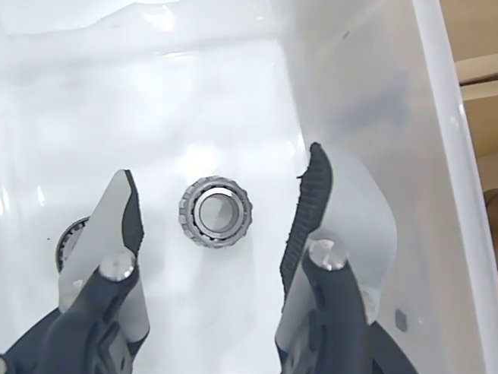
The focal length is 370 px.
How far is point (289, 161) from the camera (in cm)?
20.4
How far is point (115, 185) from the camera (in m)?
0.115
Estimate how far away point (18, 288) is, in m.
0.186
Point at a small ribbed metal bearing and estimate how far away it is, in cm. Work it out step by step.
Location: (214, 206)
Endpoints: (179, 211), (251, 211)
Span in pixels = 251 - 179 = 72 px
Real span ~ 3.7 cm
Depth = focal length * real span / span in pixels = 370 * 3.7 / 72 = 19.0 cm
